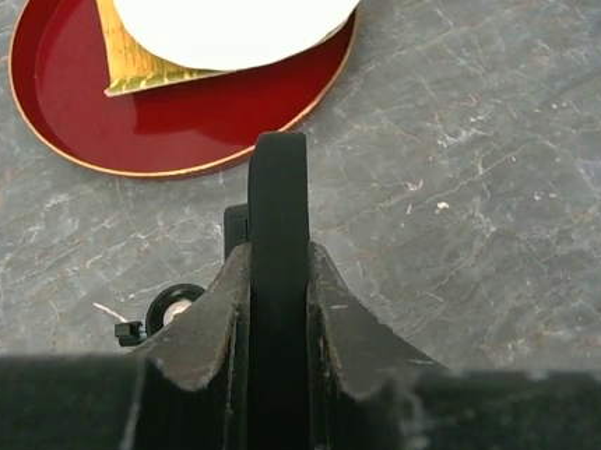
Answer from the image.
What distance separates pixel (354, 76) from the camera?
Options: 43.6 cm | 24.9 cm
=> 43.6 cm
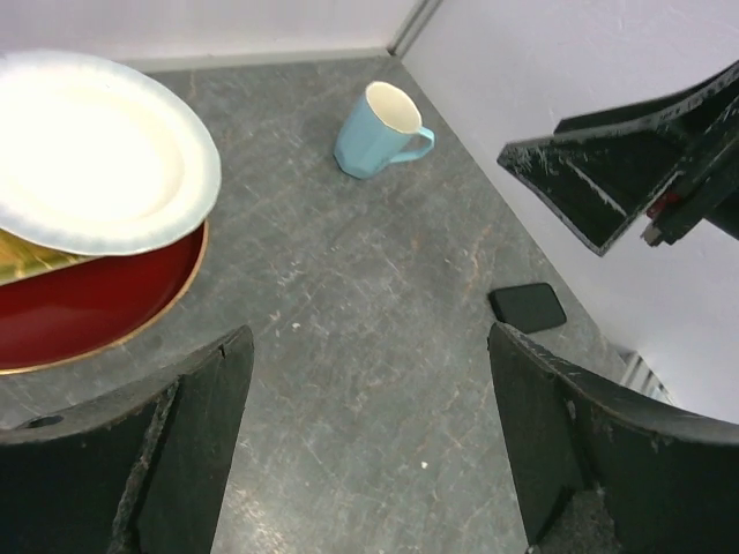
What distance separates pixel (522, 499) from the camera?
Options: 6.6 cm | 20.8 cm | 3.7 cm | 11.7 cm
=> 11.7 cm
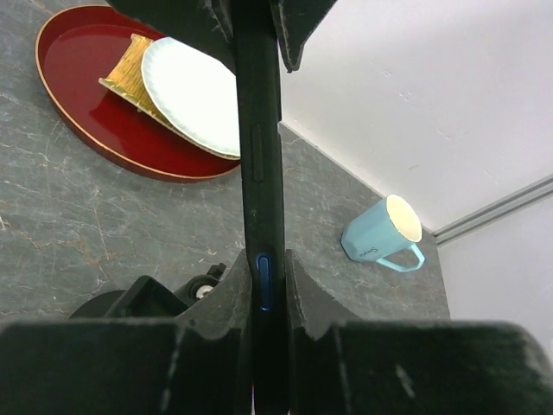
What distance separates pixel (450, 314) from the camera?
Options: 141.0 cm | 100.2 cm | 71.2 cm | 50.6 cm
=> 71.2 cm
